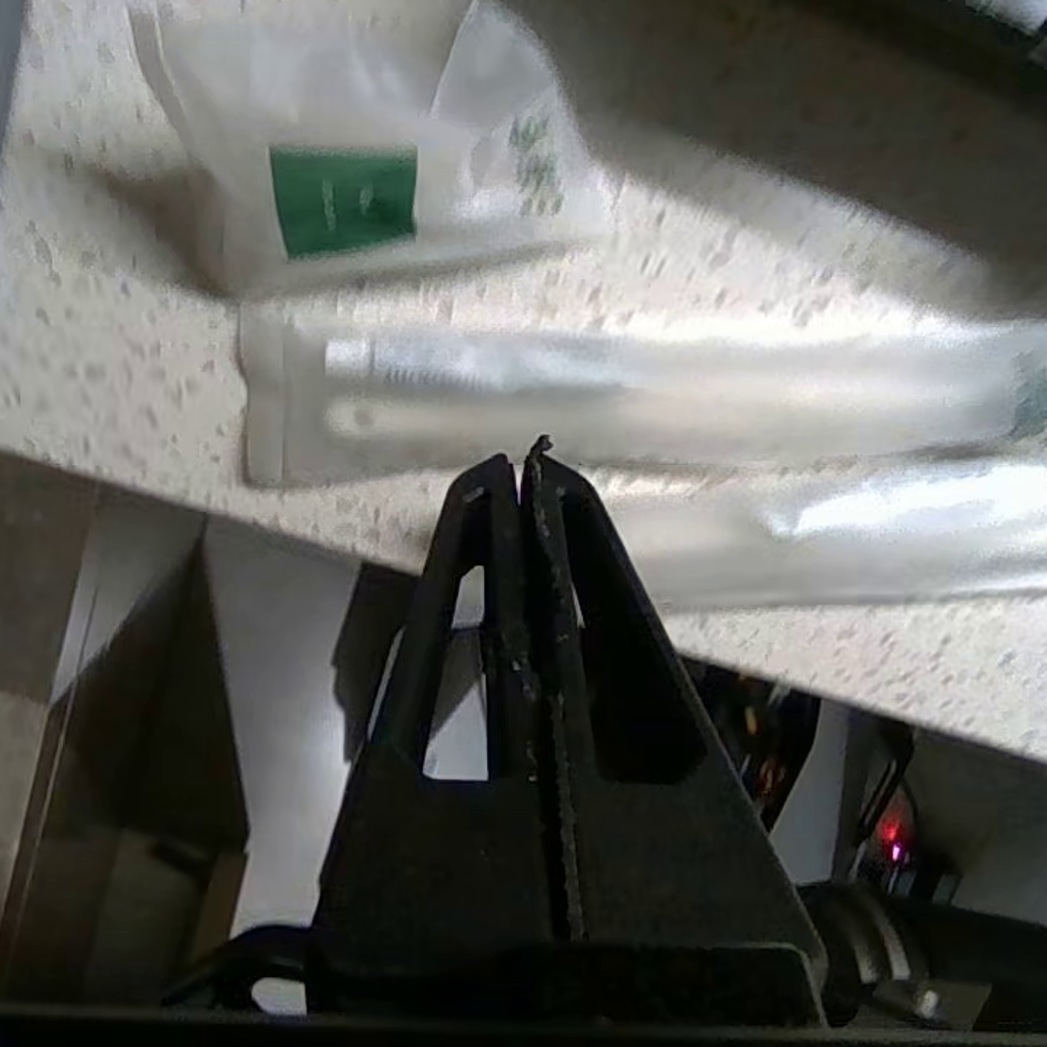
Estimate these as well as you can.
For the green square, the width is 1 inch.
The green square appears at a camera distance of 7 inches.
